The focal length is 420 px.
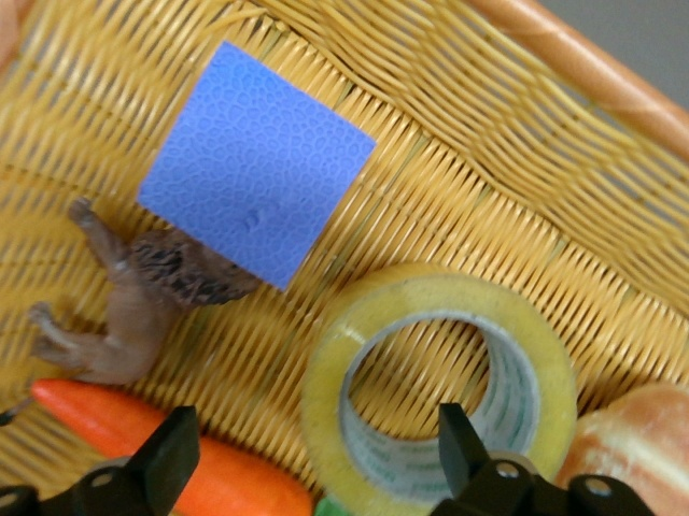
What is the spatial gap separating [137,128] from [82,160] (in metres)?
0.027

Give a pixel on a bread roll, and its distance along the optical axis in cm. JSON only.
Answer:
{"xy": [634, 441], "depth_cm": 18.1}

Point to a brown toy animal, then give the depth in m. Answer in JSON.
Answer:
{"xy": [129, 312], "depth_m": 0.175}

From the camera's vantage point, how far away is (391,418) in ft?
0.701

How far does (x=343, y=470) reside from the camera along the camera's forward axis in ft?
0.552

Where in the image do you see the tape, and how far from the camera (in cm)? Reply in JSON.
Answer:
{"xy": [323, 399], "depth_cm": 16.3}

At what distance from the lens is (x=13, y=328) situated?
18.4 cm

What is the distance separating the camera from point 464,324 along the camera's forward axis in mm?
210

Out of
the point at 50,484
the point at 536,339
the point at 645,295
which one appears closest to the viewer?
the point at 536,339

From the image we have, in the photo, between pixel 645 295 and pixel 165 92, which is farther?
pixel 645 295

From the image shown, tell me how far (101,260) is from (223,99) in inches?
3.60

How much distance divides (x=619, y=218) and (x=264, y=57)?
0.569 ft

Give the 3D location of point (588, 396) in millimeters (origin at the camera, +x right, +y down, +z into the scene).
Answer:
(125, 71, 214)

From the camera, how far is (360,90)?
7.65 inches

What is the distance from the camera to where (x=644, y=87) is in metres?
0.137

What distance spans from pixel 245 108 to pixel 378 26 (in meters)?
0.068

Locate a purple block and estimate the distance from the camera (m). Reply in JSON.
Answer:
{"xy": [254, 161], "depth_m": 0.136}

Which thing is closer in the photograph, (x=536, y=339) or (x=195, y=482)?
(x=536, y=339)

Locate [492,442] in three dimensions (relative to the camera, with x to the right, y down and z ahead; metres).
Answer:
(0.066, 0.083, 0.187)

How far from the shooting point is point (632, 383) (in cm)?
21.1

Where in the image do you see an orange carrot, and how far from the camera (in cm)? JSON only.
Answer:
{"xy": [239, 483], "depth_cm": 18.8}

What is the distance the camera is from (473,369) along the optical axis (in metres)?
0.213
